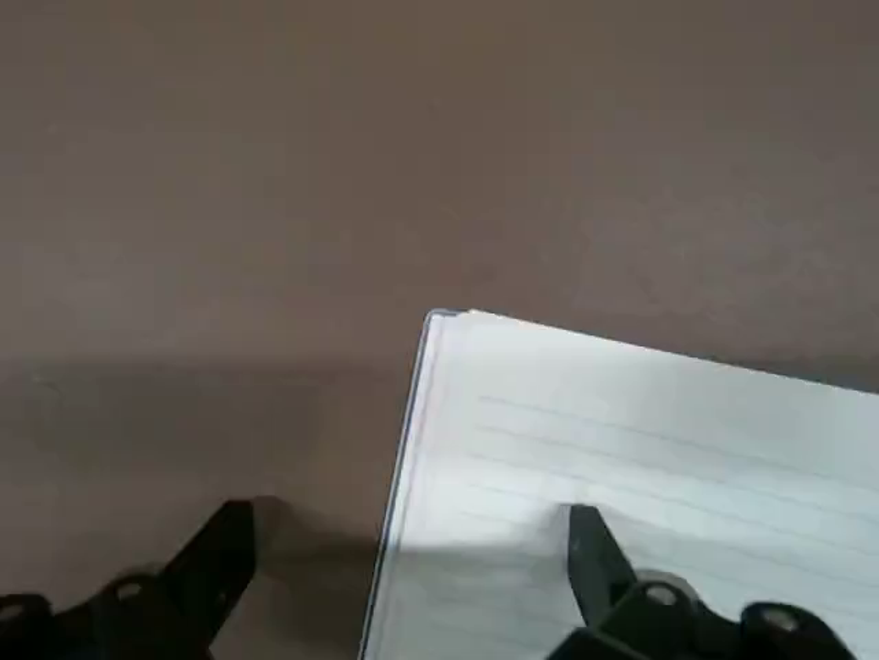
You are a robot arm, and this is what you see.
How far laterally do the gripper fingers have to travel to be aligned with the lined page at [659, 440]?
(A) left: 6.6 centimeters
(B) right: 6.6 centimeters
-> B
